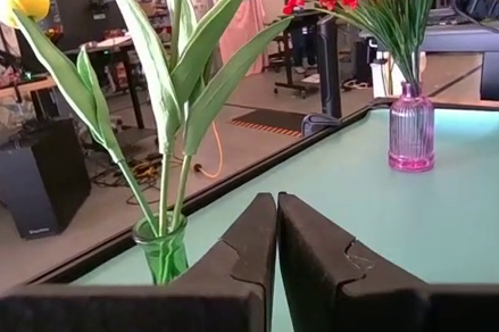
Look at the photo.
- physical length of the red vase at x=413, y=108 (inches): 5
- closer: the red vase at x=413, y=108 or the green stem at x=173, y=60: green stem
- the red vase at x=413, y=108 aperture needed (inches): 2
